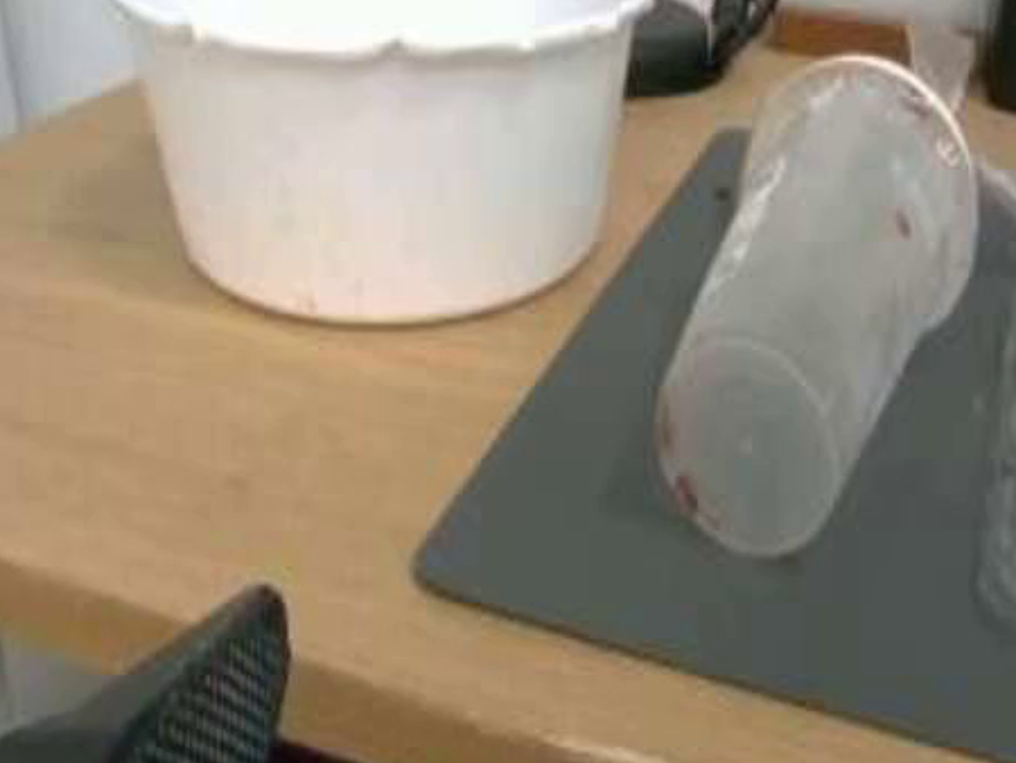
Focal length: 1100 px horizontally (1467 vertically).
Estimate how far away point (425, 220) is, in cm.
41.3
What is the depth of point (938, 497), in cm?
36.3
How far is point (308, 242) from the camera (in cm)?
41.4
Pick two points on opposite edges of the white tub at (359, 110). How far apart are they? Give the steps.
Physical size: about 18.0 cm
Edges: (152, 110), (619, 110)
Size in the image = 619 - 152 = 467 px
